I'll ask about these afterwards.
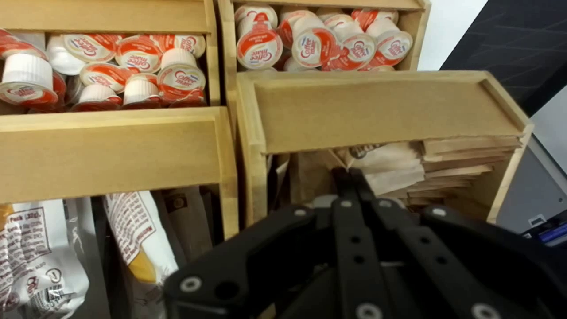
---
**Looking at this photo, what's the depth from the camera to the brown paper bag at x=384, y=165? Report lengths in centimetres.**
17.9

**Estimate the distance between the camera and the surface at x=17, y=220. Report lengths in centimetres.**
15.6

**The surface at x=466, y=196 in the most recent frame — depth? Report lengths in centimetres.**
21.2

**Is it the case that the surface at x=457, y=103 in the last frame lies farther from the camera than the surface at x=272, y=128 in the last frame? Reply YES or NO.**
YES.

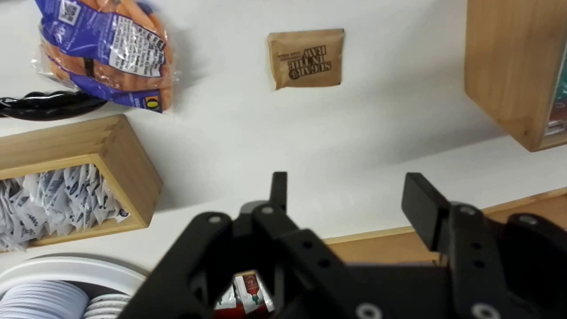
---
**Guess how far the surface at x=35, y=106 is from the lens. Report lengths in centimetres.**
29.3

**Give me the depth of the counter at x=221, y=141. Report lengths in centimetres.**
34.1

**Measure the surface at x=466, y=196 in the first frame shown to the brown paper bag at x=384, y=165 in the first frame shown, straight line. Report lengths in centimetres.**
7.5

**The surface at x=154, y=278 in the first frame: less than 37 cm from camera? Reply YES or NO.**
YES.

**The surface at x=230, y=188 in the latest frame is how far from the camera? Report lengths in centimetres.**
37.8

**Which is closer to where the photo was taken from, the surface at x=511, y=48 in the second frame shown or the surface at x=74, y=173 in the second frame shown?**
surface at x=511, y=48 in the second frame shown

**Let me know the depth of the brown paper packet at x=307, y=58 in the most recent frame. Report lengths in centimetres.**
28.6

